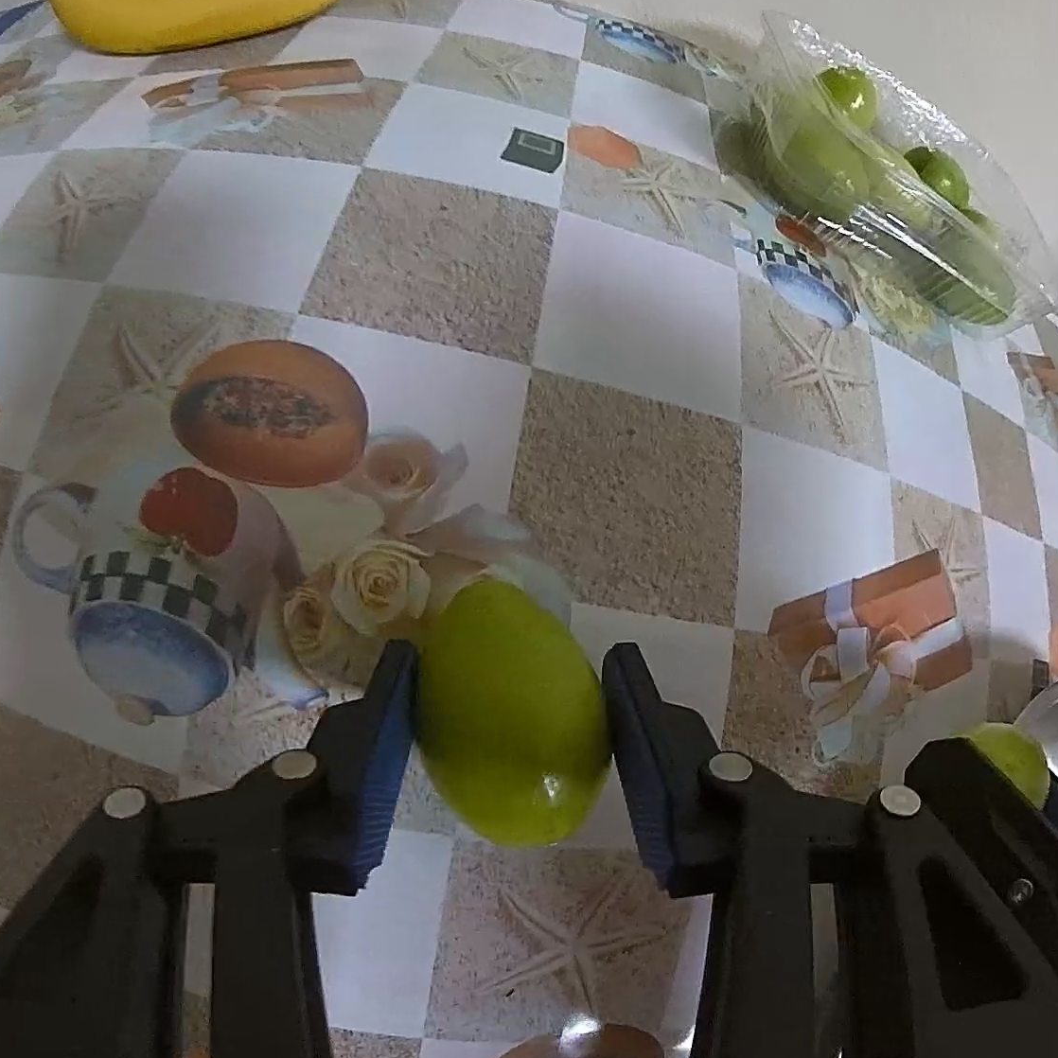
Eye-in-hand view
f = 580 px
Width of the green mango @ 513,735 greater than 90 millimeters? Reply YES or NO.
=> NO.
Need depth of the green mango @ 513,735 from the camera. Tell me briefly.
=> Estimated at 96 millimeters.
